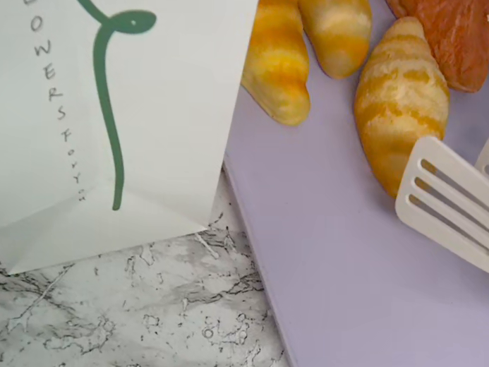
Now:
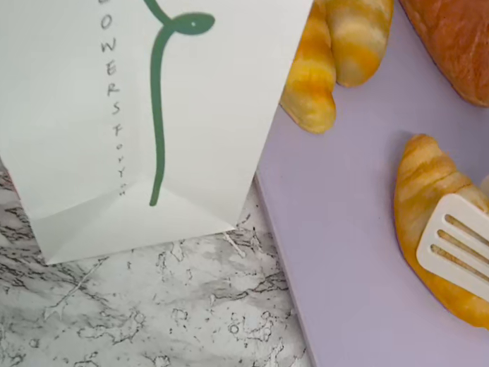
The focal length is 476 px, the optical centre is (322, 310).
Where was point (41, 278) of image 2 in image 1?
[4, 289]
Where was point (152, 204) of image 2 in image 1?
[115, 208]
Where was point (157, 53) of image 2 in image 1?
[99, 54]
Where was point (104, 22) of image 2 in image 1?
[34, 23]
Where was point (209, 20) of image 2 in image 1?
[150, 17]
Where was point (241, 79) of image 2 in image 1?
[193, 78]
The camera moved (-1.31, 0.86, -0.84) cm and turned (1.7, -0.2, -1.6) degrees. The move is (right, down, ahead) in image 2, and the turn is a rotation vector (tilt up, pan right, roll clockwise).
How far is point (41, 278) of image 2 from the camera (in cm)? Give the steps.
In image 1: (4, 289)
Lens distortion: small
Corrected for the turn = (4, 289) rotated by (-1.7, 0.2, 1.6) degrees = (7, 294)
Disparity in x = 7 - 41 = -34 px
Pixels from centre = 7 - 322 = -315 px
Depth = (focal length * move right - pixels from centre * move ahead) / disparity = (476 * (-1.31) - (-315) * (-0.84)) / (-34) = (-623.56 - 264.6) / (-34) = -888.16 / (-34) = 26.1 cm
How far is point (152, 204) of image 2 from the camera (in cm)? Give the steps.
In image 1: (115, 208)
Lens distortion: small, but non-square pixels can throw off triangulation
Estimated depth ~ 24.7 cm
